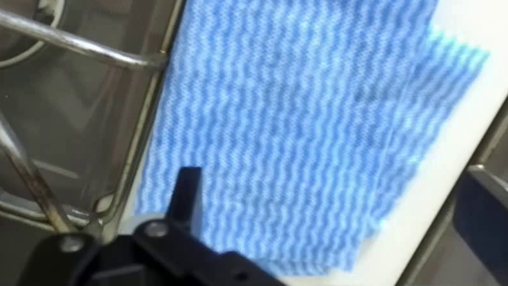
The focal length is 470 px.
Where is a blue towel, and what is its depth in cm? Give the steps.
Pixel: (317, 82)
Edge pixels: (167, 69), (432, 141)
Apparent size = sqrt((432 - 167)^2 + (141 - 69)^2) = 275 px
Real size ≈ 14.2 cm
Depth = focal length * real size / apparent size = 470 * 14.2 / 275 = 24.3 cm
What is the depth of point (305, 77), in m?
0.230
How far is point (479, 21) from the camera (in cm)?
23.3
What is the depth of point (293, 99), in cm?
23.4
